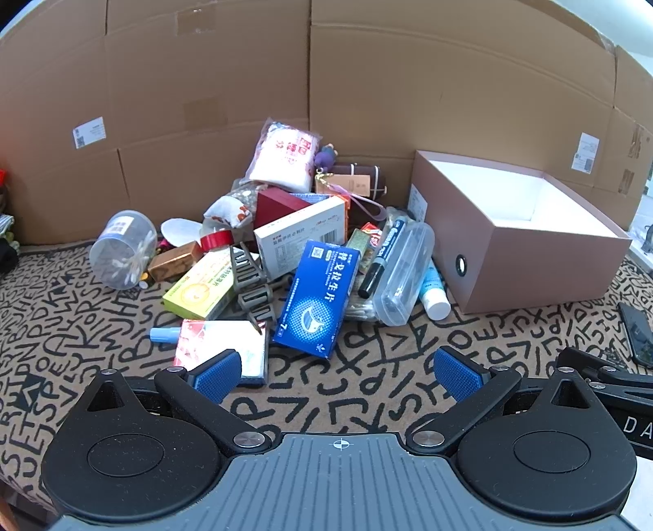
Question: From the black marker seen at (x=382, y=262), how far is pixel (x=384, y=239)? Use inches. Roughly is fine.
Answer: 2

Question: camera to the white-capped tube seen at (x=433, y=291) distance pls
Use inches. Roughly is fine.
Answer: 13

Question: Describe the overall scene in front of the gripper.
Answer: A pile of small boxes, bottles and other household items sits on a patterned cloth, with an open box lying on its side to the right. Tall cardboard panels stand behind the pile, and the gripper's two black jaws with blue pads are in the foreground.

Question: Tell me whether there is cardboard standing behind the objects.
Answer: Yes, there is.

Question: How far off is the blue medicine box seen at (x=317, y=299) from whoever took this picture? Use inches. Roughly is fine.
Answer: 11

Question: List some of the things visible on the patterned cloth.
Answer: There are several small boxes, a clear round jar, a clear plastic case, a dark marker, a grey hair claw clip, a small white-capped bottle and an open box.

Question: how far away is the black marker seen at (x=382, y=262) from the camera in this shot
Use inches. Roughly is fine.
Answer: 13

